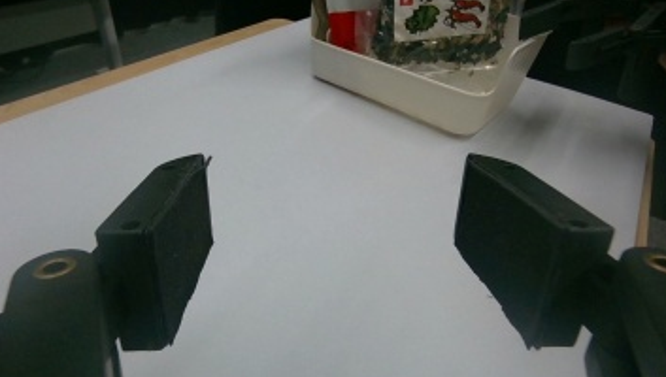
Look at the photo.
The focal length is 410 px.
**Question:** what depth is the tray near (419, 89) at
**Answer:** 41.8 cm

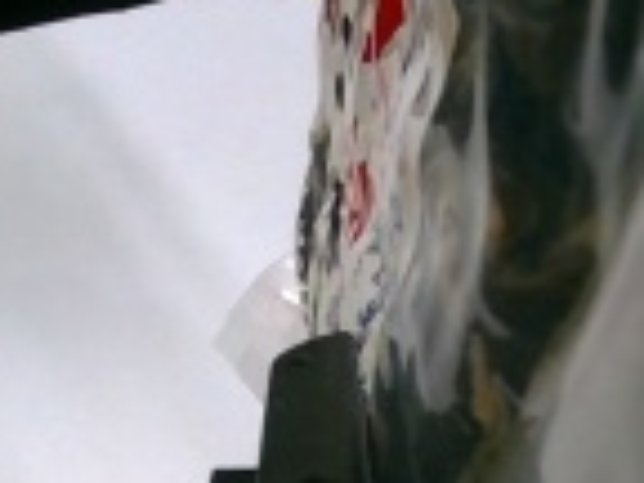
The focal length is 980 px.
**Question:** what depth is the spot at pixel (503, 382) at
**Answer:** 7.5 cm

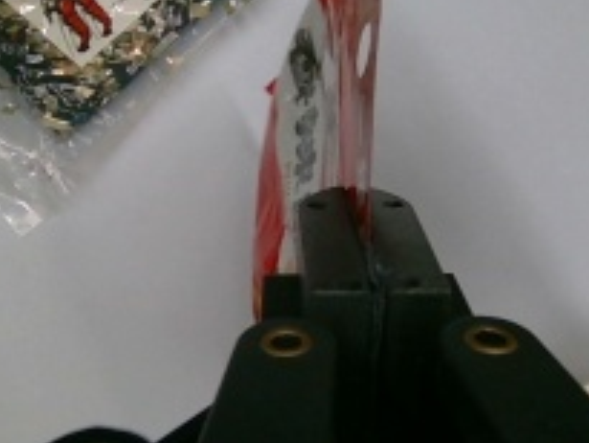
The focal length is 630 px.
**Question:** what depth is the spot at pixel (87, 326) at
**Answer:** 31.4 cm

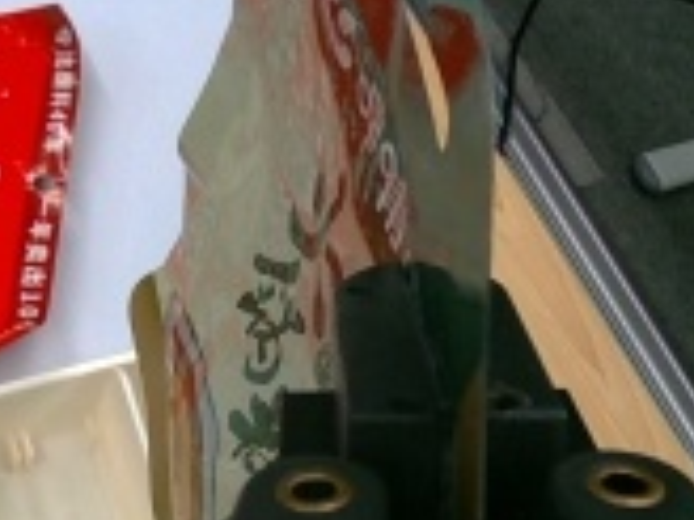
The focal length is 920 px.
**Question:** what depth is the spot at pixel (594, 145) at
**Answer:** 148.1 cm

